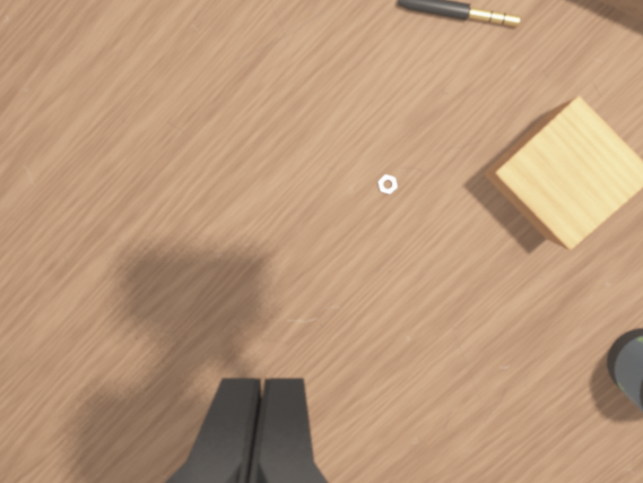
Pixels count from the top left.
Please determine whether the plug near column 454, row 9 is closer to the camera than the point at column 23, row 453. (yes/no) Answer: Yes
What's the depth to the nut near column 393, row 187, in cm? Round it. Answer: 36 cm
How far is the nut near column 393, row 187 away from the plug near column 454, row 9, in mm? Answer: 108 mm
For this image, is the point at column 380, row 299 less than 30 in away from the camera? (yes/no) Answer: Yes
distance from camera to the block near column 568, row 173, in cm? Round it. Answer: 30 cm
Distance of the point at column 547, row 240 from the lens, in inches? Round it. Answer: 14 in
